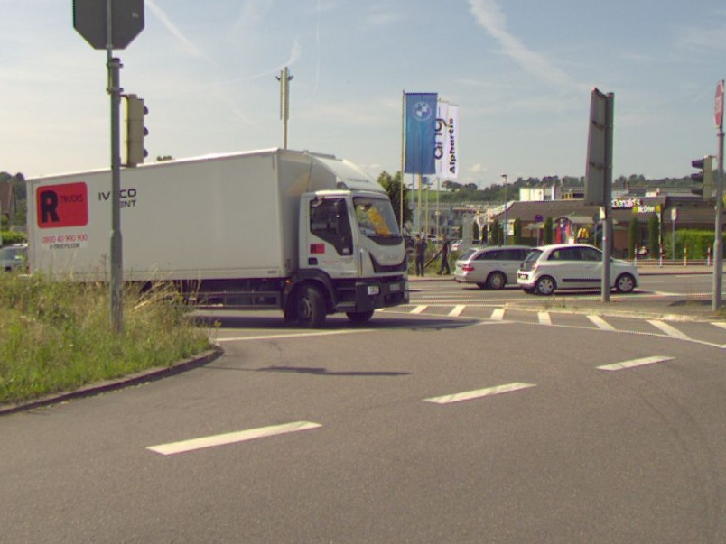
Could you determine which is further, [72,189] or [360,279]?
[72,189]

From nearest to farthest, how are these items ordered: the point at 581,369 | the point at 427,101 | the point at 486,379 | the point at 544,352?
1. the point at 486,379
2. the point at 581,369
3. the point at 544,352
4. the point at 427,101

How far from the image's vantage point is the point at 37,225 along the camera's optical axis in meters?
21.0

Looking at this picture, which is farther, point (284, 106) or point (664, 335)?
point (284, 106)

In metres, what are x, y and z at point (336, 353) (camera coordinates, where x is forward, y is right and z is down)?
(12.21, -0.39, 1.05)

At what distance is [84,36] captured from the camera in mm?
10813

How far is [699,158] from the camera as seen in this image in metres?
19.3

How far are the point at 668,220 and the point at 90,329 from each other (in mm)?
63298

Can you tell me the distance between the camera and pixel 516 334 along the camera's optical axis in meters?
15.2

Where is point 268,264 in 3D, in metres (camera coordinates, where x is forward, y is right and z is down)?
(18.22, -1.96, -0.14)

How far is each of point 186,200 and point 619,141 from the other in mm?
11684

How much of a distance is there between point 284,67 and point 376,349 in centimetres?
4499

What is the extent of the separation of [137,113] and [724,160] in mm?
12965

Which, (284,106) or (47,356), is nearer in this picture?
(47,356)

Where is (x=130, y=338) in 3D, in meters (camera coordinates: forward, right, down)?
(11.95, -3.17, 0.89)

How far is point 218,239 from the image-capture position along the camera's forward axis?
61.4ft

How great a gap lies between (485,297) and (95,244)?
493 inches

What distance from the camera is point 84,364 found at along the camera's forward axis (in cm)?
886

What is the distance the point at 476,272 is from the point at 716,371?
21393mm

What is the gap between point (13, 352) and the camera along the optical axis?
29.9 ft

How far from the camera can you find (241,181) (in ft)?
60.3

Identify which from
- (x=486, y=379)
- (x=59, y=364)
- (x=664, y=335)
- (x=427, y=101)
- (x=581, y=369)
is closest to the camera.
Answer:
(x=59, y=364)

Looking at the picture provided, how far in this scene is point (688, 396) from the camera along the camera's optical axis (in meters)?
8.83
